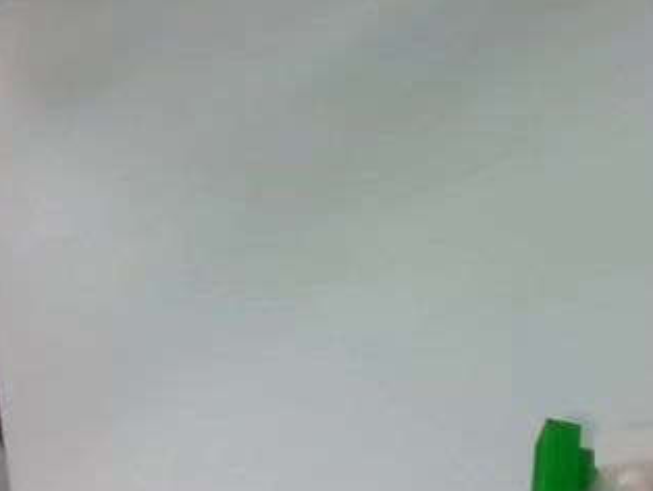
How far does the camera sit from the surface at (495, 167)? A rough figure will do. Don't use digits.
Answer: four hundred thirteen millimetres
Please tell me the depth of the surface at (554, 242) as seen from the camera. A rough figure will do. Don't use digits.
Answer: three hundred eighty millimetres
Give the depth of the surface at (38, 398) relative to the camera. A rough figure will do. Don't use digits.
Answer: four hundred seventy-five millimetres
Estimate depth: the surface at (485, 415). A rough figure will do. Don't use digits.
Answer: three hundred fifty-six millimetres
